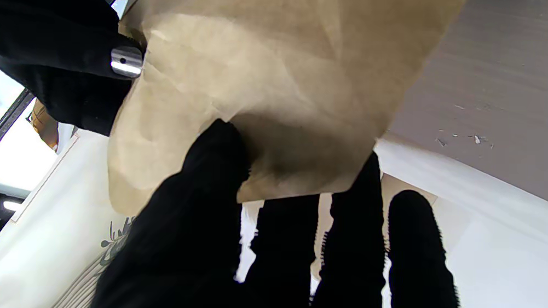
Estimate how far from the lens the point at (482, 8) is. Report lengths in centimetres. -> The camera is 21.5 centimetres from the point at (482, 8).
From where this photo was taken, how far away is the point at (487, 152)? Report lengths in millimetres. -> The camera is 377 millimetres from the point at (487, 152).
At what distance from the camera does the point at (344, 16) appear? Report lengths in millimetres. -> 97 millimetres or so.
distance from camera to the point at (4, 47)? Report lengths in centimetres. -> Roughly 13.5 centimetres.
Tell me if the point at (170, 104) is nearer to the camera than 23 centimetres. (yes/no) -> yes
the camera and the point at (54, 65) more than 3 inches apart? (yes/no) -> yes
